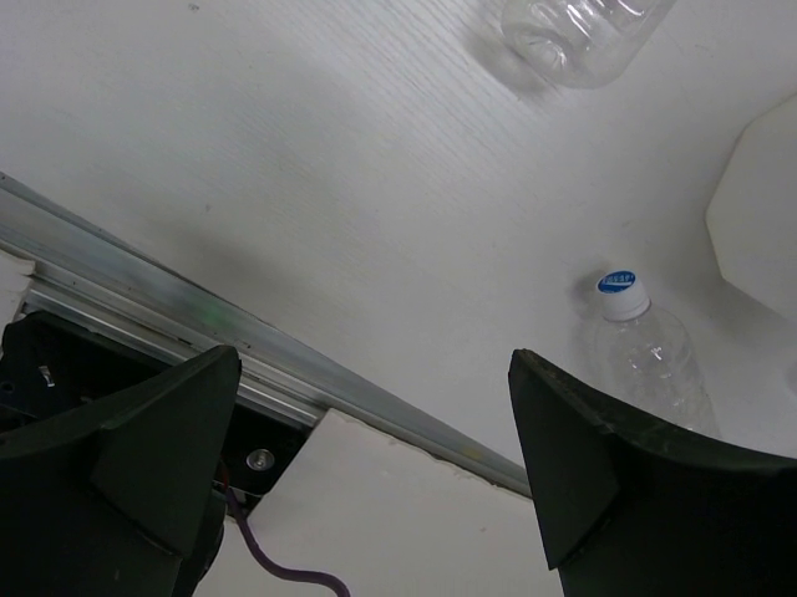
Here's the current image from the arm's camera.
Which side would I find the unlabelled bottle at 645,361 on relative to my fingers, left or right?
Right.
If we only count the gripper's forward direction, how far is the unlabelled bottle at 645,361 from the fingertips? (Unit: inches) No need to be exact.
4 inches.
